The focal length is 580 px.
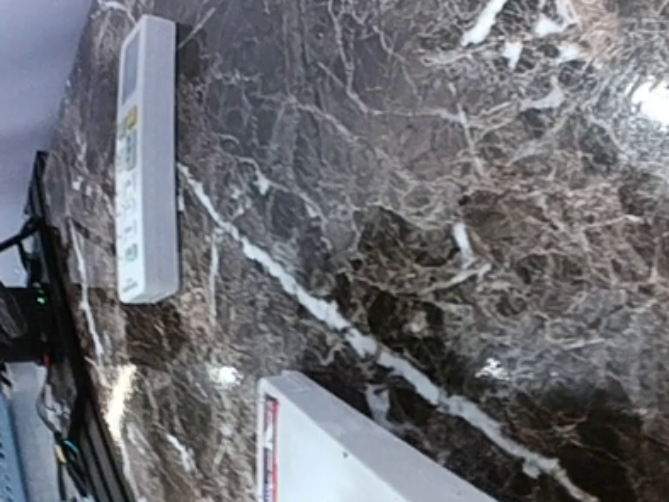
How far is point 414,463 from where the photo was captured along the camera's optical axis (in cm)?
10.5

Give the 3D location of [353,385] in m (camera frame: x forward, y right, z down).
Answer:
(0.171, 0.005, 0.040)

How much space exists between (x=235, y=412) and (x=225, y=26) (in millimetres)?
167

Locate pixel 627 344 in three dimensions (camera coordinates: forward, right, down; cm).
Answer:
(10.8, 6.0, 1.9)

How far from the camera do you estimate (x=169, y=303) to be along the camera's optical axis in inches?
10.76

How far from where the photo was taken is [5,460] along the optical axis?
60.6 cm

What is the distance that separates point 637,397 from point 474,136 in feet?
0.244

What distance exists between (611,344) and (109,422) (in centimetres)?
32.0

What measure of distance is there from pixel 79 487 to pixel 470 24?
0.430 m

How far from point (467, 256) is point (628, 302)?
0.044 meters

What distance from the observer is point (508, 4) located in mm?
135

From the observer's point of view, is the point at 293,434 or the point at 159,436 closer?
the point at 293,434

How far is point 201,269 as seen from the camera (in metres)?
0.248

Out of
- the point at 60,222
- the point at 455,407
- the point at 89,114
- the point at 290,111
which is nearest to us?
the point at 455,407

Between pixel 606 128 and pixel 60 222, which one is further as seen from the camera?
pixel 60 222

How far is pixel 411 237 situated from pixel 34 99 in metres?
0.519

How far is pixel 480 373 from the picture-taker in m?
0.136

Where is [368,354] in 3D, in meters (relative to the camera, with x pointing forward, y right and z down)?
(0.166, 0.010, 0.030)

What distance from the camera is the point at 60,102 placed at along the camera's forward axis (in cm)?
54.8

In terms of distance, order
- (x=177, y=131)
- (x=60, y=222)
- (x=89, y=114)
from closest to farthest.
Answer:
(x=177, y=131), (x=89, y=114), (x=60, y=222)

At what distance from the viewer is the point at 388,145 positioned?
0.542 feet

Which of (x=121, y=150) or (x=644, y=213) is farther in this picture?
(x=121, y=150)

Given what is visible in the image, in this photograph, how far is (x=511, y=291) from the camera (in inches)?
5.16
